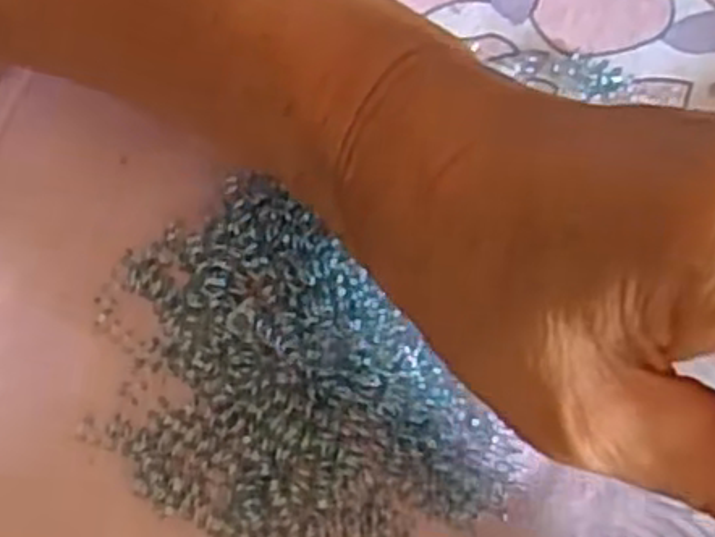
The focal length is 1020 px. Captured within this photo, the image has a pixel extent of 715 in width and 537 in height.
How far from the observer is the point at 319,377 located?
0.266m

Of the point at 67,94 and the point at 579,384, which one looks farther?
the point at 67,94

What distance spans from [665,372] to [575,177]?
0.039 m

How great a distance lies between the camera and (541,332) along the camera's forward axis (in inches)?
7.29

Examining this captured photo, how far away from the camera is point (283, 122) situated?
0.702 ft

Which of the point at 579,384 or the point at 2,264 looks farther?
the point at 2,264

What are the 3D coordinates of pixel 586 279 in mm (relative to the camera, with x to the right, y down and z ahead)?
(38, 1, 176)

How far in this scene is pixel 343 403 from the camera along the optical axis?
0.868 feet

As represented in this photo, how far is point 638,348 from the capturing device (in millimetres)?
185

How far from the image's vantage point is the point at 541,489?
0.268 m

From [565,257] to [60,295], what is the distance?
0.153 metres

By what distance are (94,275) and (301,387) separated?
65 mm

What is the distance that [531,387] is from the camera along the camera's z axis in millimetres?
192

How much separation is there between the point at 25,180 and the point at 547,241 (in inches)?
6.47

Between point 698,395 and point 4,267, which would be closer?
point 698,395

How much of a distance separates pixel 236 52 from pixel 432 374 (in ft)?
0.325

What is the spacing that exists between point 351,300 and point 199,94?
0.072m

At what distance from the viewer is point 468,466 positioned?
26.7 cm

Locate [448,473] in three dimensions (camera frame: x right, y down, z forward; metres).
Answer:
(0.023, 0.051, 0.266)

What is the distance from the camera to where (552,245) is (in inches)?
7.02

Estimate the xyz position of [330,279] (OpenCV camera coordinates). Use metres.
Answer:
(-0.007, 0.002, 0.269)
